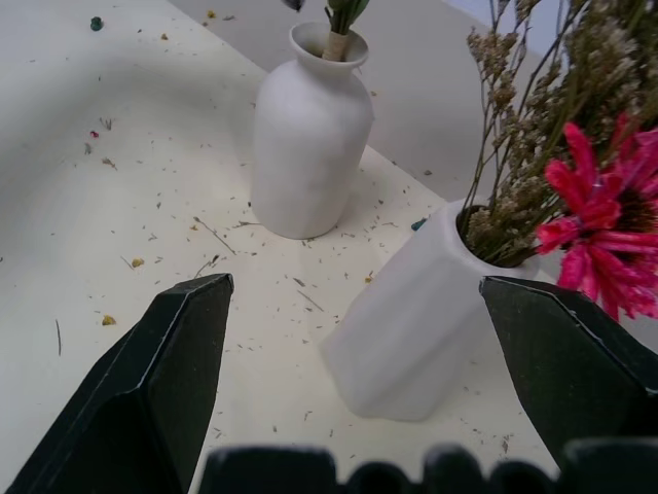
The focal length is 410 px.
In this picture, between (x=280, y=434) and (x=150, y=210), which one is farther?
(x=150, y=210)

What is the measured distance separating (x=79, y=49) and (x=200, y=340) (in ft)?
1.438

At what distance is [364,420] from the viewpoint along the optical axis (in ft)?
0.813

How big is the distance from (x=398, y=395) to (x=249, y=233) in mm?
160

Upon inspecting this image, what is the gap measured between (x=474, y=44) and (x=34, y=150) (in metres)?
0.325

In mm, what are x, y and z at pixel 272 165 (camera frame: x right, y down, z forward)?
(-35, -55, 277)

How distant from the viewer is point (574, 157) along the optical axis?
12.8 cm

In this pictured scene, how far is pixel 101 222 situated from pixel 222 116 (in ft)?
0.516

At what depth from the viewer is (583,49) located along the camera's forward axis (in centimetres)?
13.1

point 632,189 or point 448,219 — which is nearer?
point 632,189

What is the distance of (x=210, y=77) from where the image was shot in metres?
0.418

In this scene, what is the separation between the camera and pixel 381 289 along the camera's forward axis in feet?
0.752

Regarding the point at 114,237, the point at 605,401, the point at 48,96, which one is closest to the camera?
the point at 605,401

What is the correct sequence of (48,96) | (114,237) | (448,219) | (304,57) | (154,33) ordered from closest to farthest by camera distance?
(448,219), (304,57), (114,237), (48,96), (154,33)

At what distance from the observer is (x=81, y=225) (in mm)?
285

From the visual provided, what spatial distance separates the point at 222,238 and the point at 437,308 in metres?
0.174

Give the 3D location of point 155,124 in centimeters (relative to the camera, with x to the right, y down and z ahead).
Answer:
(-15.0, -10.9, 36.1)

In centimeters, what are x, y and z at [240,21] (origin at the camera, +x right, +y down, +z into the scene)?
(-10.3, -27.6, 49.4)

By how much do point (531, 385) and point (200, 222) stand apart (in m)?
0.270

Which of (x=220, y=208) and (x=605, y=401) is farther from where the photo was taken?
(x=220, y=208)

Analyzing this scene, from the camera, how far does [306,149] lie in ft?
0.865

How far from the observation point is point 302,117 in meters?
0.250

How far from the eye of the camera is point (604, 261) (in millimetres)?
128
